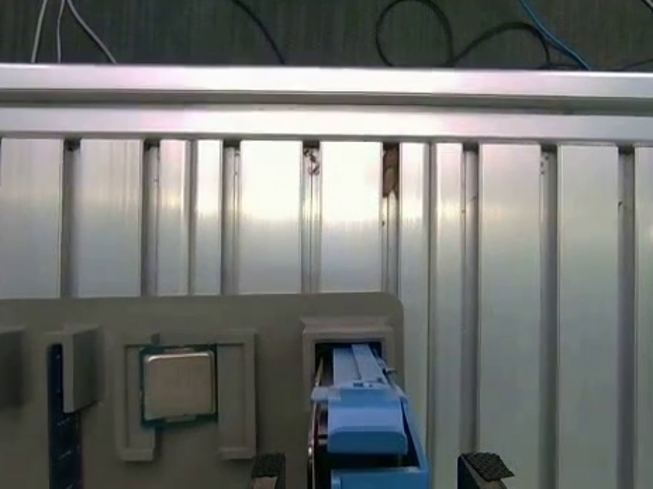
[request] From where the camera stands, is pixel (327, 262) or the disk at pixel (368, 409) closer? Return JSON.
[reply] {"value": "disk at pixel (368, 409)"}
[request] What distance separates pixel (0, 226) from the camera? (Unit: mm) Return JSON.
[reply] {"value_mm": 281}
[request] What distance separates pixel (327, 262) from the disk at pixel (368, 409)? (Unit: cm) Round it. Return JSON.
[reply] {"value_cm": 16}
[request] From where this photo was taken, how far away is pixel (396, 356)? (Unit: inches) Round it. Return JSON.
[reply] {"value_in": 11}
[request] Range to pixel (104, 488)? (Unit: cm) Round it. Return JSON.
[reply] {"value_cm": 26}
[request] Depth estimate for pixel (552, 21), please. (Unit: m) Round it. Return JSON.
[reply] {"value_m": 1.14}
